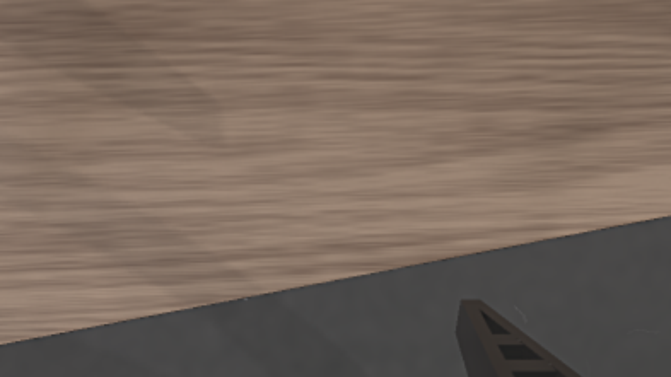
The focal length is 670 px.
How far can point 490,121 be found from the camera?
11.4 cm

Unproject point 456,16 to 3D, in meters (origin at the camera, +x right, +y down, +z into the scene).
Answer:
(0.019, -0.027, 0.105)

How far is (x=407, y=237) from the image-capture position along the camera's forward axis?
0.12m

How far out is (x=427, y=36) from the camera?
4.17 inches

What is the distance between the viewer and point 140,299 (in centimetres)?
12.5

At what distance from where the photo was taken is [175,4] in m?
0.10

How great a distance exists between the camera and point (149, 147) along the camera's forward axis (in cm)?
11.1

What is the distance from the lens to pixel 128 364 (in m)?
0.13

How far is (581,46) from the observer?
0.357 feet

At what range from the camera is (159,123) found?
0.11 meters
